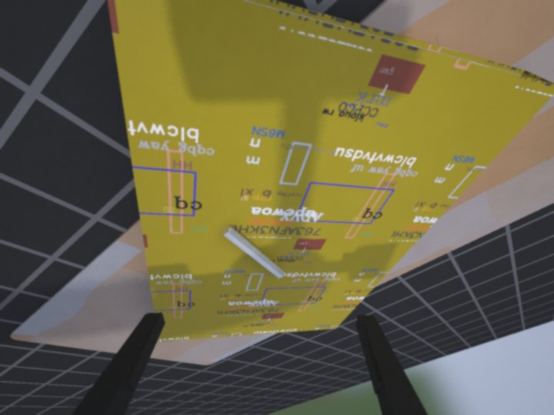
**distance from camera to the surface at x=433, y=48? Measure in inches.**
4.3

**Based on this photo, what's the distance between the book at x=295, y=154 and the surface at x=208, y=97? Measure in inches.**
1.6

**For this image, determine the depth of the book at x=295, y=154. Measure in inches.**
4.5

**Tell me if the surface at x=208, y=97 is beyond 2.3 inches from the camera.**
yes

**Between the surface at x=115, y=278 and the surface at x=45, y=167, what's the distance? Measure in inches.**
3.6

